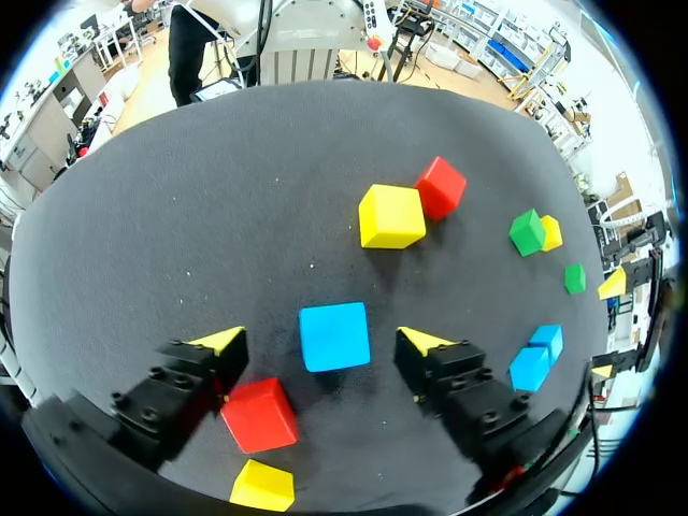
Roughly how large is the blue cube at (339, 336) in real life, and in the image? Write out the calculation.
Real span ~ 3.0 cm
Opposite edges: (300, 341), (368, 334)
Apparent span = sqrt((368 - 300)**2 + (341 - 334)**2) = 68 px
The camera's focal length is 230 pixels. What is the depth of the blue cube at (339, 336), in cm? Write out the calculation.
Depth = focal length * real span / apparent span = 230 * 3.0 / 68 = 10.1 cm
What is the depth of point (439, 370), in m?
0.060
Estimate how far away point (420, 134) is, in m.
0.183
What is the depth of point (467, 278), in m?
0.146
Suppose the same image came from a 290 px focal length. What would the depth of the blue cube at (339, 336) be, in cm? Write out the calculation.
Depth = focal length * real span / apparent span = 290 * 3.0 / 68 = 12.8 cm
